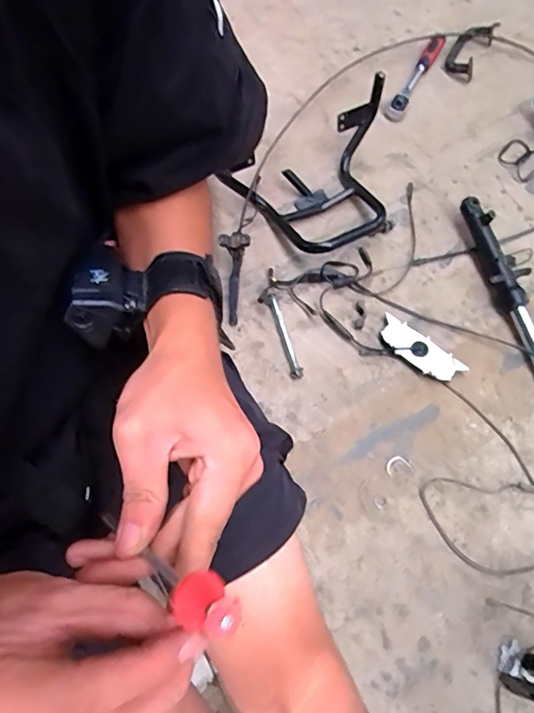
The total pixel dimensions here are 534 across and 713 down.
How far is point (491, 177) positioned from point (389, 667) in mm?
823

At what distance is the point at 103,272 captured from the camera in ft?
1.021

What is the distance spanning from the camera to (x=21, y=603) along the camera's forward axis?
0.652ft

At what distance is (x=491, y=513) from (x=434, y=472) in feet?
0.328

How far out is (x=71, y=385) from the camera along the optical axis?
0.360 metres

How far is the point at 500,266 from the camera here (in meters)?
0.815

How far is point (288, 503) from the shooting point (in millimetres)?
450

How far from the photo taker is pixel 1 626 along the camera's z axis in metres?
0.187

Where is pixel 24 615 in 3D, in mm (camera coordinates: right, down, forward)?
(-95, 102, 193)

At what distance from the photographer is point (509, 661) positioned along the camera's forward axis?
25.25 inches

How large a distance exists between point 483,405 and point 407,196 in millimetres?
395

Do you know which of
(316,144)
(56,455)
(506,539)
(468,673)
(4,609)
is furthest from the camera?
(316,144)

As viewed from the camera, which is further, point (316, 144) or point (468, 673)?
point (316, 144)

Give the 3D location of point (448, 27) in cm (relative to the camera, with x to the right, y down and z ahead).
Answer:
(35.6, -64.4, 99.3)

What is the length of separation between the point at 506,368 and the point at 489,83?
22.33 inches

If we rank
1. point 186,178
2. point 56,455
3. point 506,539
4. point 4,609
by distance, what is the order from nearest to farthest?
1. point 4,609
2. point 186,178
3. point 56,455
4. point 506,539

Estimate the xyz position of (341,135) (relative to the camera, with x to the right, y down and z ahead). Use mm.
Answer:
(135, -400, 916)

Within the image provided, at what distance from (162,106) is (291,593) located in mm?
355

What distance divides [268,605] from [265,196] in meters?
0.713

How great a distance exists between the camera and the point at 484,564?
693 mm

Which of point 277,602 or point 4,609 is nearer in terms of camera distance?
point 4,609

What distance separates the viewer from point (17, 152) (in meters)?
0.262

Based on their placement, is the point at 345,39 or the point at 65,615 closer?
the point at 65,615
